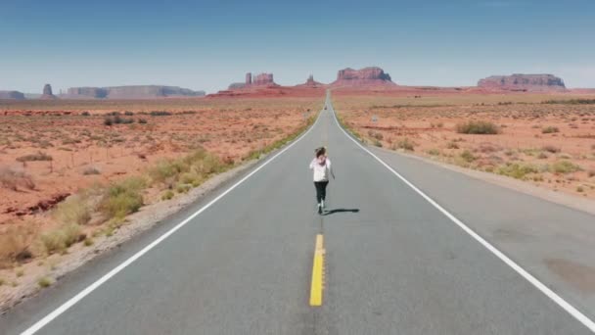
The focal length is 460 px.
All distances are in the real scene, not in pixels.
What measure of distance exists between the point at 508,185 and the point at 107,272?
13381 millimetres

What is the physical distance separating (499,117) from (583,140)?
118 feet

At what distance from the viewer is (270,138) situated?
44.8 meters

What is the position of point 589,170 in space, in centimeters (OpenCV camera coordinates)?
(1342, 16, 2103)

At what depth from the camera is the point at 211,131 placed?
54281 mm

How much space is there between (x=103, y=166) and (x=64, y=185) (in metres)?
5.72

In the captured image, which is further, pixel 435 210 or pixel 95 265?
pixel 435 210

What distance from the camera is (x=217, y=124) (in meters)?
67.0

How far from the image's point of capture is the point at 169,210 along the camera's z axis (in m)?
11.6

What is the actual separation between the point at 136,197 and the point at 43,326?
8134mm

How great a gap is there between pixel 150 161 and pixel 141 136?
20.3 meters

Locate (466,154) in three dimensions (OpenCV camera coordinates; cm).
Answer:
(1009, -79, 2736)

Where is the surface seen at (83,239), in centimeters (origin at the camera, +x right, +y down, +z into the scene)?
(-437, 147, 936)

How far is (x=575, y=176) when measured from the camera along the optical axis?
19.9 m

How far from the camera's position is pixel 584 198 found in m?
13.3

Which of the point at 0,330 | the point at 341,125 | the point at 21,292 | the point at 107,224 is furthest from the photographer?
the point at 341,125

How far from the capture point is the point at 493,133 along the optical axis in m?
46.4

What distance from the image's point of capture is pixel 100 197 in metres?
14.1

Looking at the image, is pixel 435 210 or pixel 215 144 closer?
pixel 435 210

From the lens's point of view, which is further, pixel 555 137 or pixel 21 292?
pixel 555 137

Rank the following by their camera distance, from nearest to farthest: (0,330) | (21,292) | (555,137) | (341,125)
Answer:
(0,330) → (21,292) → (555,137) → (341,125)

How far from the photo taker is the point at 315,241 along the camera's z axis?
8297mm

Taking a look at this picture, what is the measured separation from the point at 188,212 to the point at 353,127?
44593 mm
